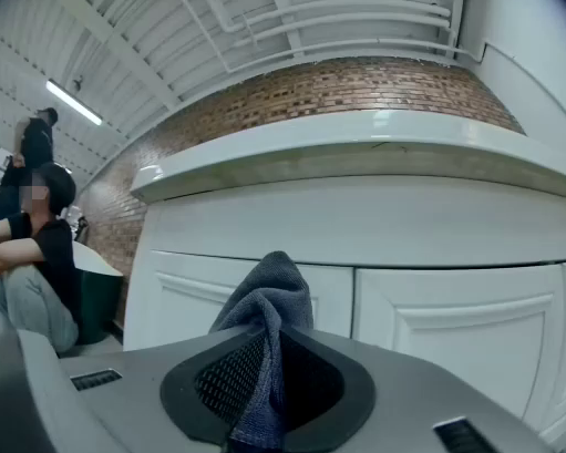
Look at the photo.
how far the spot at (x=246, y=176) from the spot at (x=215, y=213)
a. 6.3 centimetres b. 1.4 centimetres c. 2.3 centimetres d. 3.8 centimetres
a. 6.3 centimetres
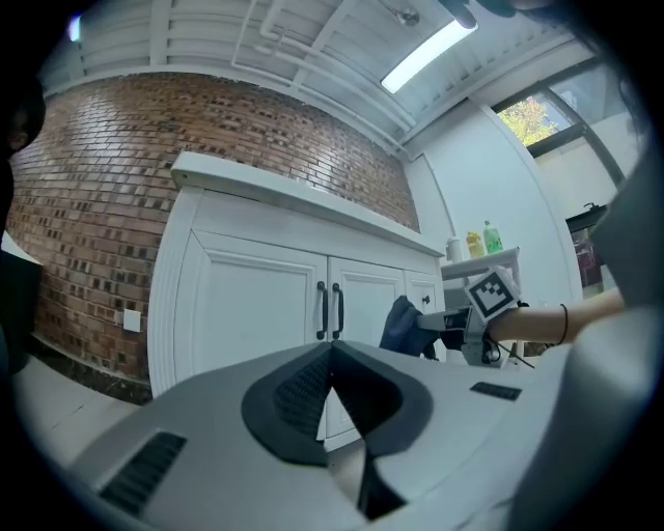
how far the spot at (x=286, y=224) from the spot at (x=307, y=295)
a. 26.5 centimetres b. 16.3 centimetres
b. 16.3 centimetres
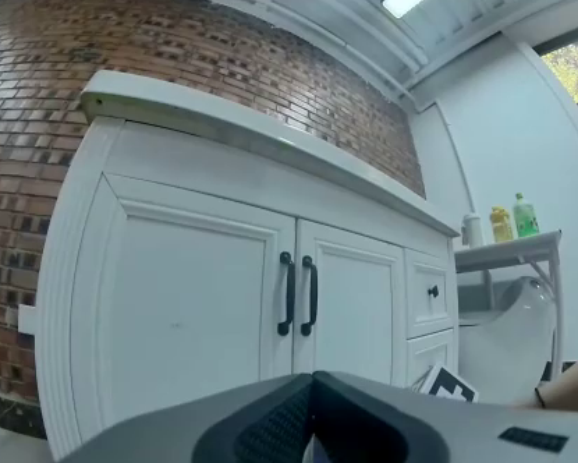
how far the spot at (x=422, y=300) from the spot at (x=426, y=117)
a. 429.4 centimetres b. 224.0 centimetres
b. 224.0 centimetres
